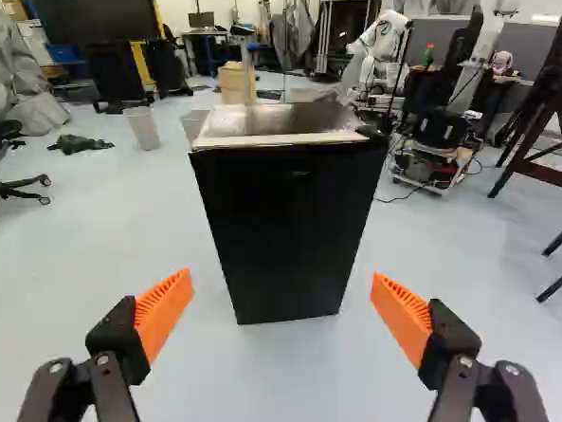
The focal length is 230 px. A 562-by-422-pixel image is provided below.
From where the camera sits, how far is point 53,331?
984 millimetres

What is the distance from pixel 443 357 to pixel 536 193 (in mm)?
2746

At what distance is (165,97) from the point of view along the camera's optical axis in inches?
198.75

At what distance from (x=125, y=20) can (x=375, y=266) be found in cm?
437.3

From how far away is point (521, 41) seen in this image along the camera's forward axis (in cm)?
235.9

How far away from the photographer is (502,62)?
222.6 centimetres

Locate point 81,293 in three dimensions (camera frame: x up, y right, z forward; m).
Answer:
(-0.431, -1.040, 1.147)

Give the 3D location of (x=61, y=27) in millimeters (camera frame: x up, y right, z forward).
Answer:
(2478, -2960, 3094)

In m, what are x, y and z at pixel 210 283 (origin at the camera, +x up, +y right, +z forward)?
(-0.389, -0.373, 1.191)

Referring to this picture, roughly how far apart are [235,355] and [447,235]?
4.847 ft

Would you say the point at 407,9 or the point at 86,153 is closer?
the point at 86,153

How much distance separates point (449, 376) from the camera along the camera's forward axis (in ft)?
0.298

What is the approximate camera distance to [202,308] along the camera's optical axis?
42.09 inches

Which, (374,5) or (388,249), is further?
(374,5)

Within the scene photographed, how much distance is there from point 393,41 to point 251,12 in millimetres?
7106

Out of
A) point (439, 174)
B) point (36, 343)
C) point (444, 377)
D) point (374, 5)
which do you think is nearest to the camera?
point (444, 377)

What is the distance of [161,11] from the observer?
19.596 feet

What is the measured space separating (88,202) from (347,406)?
7.351 ft

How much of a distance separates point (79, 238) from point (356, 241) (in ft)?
5.807

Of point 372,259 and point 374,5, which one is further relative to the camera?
point 374,5

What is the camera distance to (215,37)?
6404 millimetres

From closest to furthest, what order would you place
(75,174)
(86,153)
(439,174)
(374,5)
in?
(439,174)
(75,174)
(86,153)
(374,5)

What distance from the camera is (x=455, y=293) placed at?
1.112 metres
